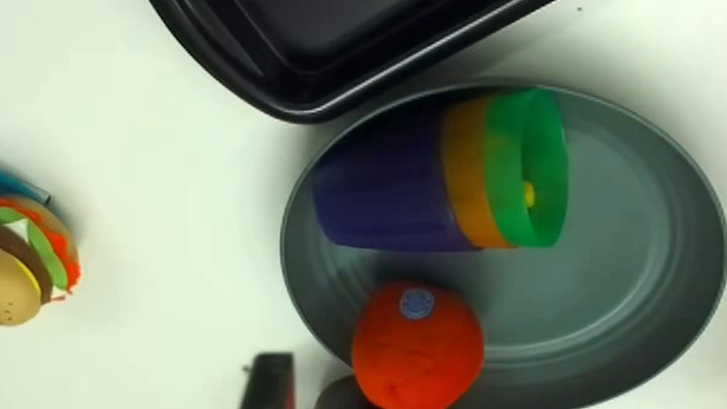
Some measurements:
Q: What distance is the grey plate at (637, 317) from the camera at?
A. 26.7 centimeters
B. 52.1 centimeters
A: B
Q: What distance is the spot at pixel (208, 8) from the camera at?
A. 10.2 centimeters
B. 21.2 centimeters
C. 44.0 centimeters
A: C
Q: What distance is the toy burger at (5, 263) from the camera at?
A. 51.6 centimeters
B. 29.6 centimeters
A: A
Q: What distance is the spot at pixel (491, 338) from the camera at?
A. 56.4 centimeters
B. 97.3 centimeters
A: A
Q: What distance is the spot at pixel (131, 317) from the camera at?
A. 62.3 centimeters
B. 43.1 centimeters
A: A
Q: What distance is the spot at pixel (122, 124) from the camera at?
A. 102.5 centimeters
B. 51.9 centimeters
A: B
